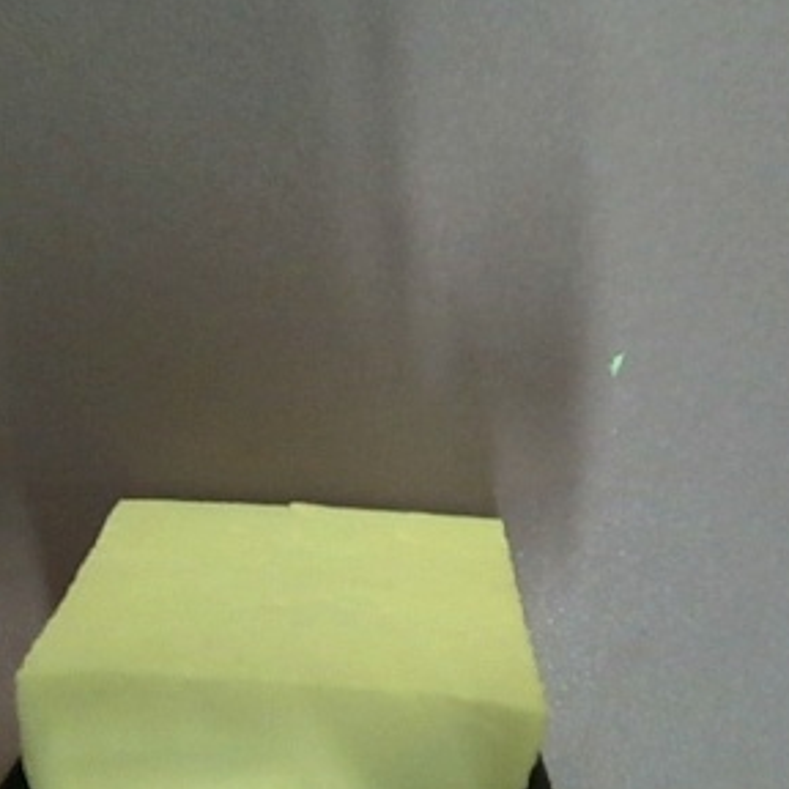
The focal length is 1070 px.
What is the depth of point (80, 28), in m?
0.163
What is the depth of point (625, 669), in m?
0.185
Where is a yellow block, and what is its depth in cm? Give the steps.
Pixel: (283, 699)
Endpoints: (28, 771), (527, 771)
Size in the image = 527 - 28 = 499 px
Actual size ≈ 5.9 cm
Distance = focal length × actual size / size in the image = 1070 × 5.9 / 499 = 12.7 cm
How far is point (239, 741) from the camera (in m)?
0.125
